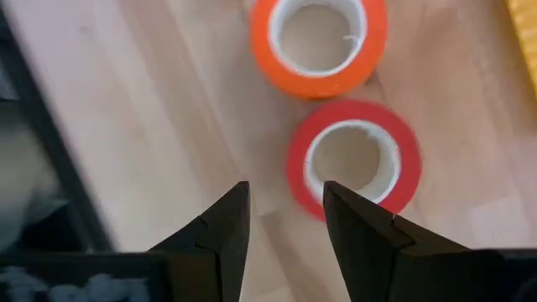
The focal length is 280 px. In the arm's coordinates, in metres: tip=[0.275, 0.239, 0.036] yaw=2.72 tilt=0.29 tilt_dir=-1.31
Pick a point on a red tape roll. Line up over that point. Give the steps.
Red tape roll: at (352, 159)
Spot straight below the gripper: (298, 183)
Gap right in the image ≈ 0.027 m
Gap up in the image ≈ 0.008 m
Image right, in the arm's axes = (cos(yaw), sin(yaw)) = (cos(2.72), sin(2.72)) = (-0.912, 0.409)
Image up, in the arm's axes = (-sin(yaw), cos(yaw)) = (-0.409, -0.912)
Move = gap right × image right + gap up × image up = 0.027 × (-0.912, 0.409) + 0.008 × (-0.409, -0.912) = (-0.028, 0.004) m
New position = tip + move = (0.275, 0.239) + (-0.028, 0.004) = (0.247, 0.243) m
Distance to move = √((-0.028)² + 0.004²) = 0.028 m
Lined up before the move (within 0.02 m)? 0.028 ≥ 0.02, so no
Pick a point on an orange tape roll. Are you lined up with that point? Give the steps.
Orange tape roll: at (319, 42)
Spot straight below the gripper: (298, 183)
Gap right in the image ≈ 0.007 m
Gap up in the image ≈ 0.069 m
Image right, in the arm's axes = (cos(yaw), sin(yaw)) = (cos(2.72), sin(2.72)) = (-0.912, 0.409)
Image up, in the arm's axes = (-sin(yaw), cos(yaw)) = (-0.409, -0.912)
Move = gap right × image right + gap up × image up = 0.007 × (-0.912, 0.409) + 0.069 × (-0.409, -0.912) = (-0.035, -0.060) m
New position = tip + move = (0.275, 0.239) + (-0.035, -0.060) = (0.240, 0.179) m
Distance to move = √((-0.035)² + (-0.060)²) = 0.069 m
Lined up (within 0.02 m)? 0.069 ≥ 0.02, so no
